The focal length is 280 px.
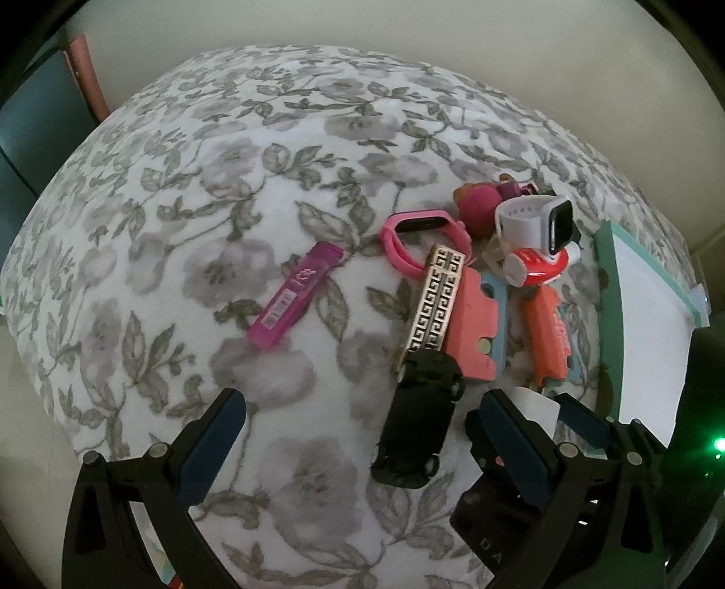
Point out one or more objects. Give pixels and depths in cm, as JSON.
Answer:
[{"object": "black toy car", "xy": [417, 421], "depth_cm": 12.7}, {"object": "pink ball toy", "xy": [476, 204], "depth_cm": 17.4}, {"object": "purple case", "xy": [294, 301], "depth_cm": 16.1}, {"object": "floral blanket", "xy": [190, 190], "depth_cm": 19.9}]

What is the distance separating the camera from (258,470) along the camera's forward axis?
0.442 ft

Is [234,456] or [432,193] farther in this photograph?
[432,193]

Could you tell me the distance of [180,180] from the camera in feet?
0.67

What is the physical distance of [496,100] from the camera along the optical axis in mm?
296

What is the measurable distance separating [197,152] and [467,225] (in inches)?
10.58

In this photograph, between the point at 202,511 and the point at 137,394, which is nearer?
the point at 202,511

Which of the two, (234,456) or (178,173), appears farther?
(178,173)

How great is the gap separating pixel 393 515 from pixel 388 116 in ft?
1.10

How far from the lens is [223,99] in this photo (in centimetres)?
26.0

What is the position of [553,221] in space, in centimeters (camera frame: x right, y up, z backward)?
(11.1, 5.2, -12.7)

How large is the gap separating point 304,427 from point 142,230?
21.6cm

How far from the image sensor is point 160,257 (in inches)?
6.91

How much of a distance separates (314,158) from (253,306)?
141 mm

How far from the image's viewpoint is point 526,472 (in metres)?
0.07

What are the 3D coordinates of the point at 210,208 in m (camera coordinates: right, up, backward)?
(-0.123, 0.084, -0.192)

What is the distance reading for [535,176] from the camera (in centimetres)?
23.4

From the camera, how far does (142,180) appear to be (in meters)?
0.20
